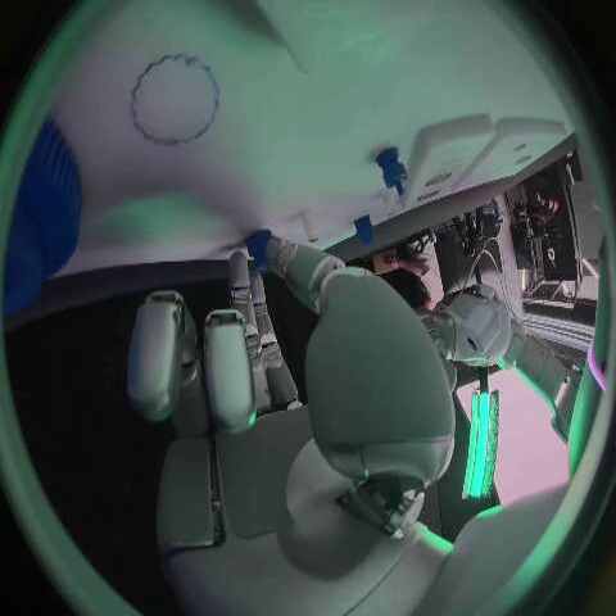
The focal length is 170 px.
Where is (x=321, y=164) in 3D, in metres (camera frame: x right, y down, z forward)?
(0.010, -0.062, 0.082)

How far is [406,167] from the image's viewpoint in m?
0.102

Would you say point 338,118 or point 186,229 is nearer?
point 338,118

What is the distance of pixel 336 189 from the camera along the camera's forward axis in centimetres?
11.5

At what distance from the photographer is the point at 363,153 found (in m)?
0.080

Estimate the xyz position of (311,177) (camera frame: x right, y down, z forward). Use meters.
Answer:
(0.005, -0.062, 0.092)

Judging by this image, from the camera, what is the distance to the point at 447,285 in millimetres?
1138

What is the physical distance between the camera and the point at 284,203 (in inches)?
4.35

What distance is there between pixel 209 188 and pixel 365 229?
7.17 inches

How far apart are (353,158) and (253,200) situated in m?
0.062

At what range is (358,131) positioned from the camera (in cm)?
6.3

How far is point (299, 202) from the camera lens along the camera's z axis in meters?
0.116

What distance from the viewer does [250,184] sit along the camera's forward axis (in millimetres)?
78

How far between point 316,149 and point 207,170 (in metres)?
0.050

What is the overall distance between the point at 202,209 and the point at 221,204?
11 millimetres

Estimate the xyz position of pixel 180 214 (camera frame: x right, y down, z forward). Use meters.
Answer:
(-0.063, -0.038, 0.072)

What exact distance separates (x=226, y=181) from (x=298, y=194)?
0.051m

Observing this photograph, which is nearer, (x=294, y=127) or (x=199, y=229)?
(x=294, y=127)

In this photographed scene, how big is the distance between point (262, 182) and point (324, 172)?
0.037 m

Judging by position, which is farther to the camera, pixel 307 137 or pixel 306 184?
pixel 306 184

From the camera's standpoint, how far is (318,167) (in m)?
0.084
